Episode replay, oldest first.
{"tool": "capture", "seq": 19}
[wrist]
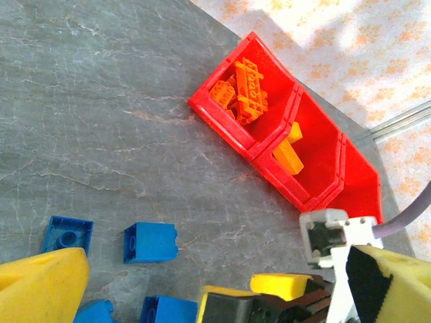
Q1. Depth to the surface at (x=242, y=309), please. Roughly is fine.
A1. I'd estimate 169mm.

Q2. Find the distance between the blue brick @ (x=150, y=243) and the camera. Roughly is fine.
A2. Maybe 234mm.

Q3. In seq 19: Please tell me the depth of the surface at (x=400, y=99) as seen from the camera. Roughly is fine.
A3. Approximately 758mm.

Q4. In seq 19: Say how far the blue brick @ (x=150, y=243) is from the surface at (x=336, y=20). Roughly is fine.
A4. Looks like 597mm.

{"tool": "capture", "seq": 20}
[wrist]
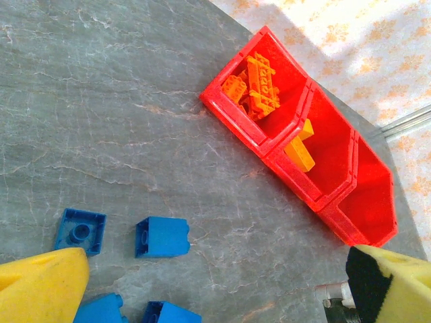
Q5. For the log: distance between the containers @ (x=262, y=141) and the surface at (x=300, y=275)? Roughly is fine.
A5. It's about 190mm.

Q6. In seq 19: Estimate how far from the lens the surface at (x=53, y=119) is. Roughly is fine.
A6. 259mm from the camera.

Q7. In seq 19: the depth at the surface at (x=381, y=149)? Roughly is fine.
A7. Approximately 835mm.

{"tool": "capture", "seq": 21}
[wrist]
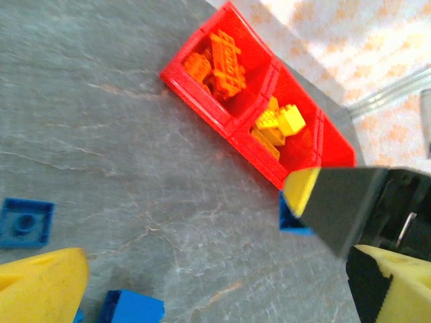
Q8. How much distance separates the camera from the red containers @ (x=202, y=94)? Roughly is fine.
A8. About 338mm from the camera.

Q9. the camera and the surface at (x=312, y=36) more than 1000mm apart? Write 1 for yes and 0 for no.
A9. 0

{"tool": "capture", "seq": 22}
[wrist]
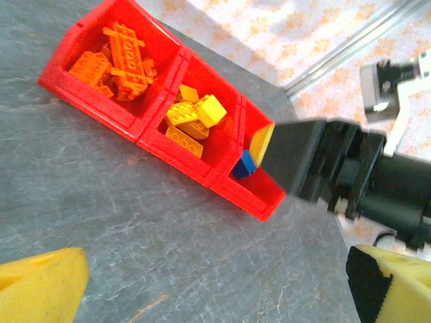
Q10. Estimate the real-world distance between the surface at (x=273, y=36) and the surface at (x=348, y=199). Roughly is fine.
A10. That's roughly 617mm.

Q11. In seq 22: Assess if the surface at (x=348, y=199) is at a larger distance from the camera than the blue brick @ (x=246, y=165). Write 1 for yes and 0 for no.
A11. 0

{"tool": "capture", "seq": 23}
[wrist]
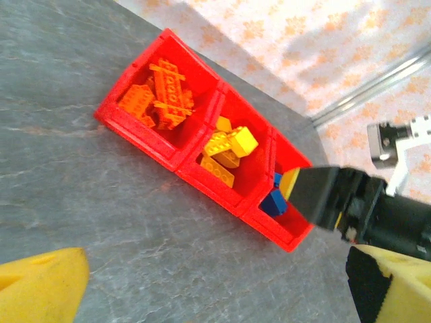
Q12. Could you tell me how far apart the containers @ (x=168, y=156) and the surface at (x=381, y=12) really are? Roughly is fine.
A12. Just about 596mm.

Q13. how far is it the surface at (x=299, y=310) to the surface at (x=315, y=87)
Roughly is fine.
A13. 602mm

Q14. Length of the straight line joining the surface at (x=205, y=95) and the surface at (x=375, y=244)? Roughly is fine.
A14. My estimate is 306mm.

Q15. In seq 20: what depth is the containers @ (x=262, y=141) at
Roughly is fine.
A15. That's 361mm.

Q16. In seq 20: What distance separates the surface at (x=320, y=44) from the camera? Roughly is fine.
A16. Roughly 611mm from the viewpoint.

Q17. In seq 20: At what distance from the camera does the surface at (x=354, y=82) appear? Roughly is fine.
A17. Its depth is about 702mm.

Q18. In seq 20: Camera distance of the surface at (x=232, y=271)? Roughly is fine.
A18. Depth: 298mm.

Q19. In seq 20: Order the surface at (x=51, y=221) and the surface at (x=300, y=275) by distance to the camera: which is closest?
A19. The surface at (x=51, y=221), by the look of it.

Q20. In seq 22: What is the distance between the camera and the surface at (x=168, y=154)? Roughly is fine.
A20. It's roughly 345mm from the lens.

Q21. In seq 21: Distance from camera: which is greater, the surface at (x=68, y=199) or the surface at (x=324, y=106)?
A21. The surface at (x=324, y=106), it's more distant.

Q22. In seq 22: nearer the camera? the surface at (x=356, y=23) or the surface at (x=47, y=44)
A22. Closer: the surface at (x=47, y=44)

